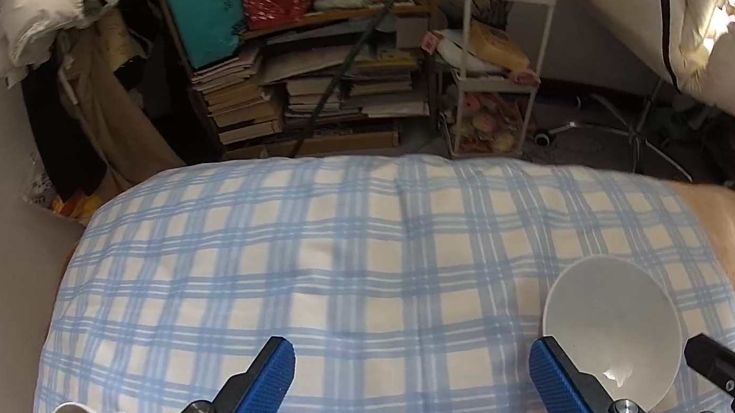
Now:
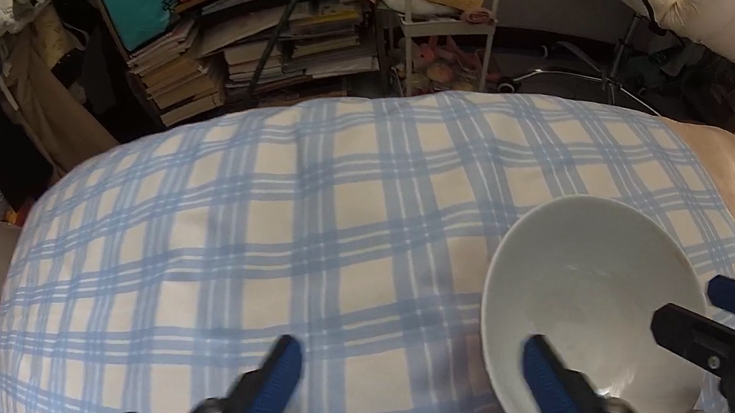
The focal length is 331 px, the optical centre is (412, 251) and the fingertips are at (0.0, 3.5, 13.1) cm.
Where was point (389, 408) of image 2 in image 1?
[477, 384]
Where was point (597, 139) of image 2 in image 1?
[618, 208]
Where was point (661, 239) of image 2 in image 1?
[654, 286]
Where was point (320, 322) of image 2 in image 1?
[427, 329]
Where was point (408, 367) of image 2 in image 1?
[490, 359]
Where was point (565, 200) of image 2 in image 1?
[595, 257]
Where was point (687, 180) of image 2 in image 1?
[685, 238]
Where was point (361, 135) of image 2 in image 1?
[451, 197]
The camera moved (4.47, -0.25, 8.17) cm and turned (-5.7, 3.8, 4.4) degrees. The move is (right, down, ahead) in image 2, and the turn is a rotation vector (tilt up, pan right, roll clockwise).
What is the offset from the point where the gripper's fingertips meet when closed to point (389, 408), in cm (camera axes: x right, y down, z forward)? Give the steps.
Match in image 1: (477, 384)
Lens distortion: too large to triangulate
Depth ≈ 13.1 cm
Right of the camera ≈ -1.0 cm
Down from the camera ≈ 6.8 cm
From the fingertips = (right, down, depth) − fingertips = (-1.0, 6.8, 13.1) − (0.0, 3.5, 13.1) = (-1.0, 3.3, 0.0) cm
Is that point where the fingertips would close? no
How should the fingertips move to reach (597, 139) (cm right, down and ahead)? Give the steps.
Match in image 1: (618, 208)
Lens distortion: too large to triangulate
Depth ≈ 22.1 cm
Right of the camera ≈ 14.6 cm
Down from the camera ≈ -8.8 cm
From the fingertips = (right, down, depth) − fingertips = (14.6, -8.8, 22.1) − (0.0, 3.5, 13.1) = (14.6, -12.3, 9.0) cm
Is that point where the fingertips would close? no
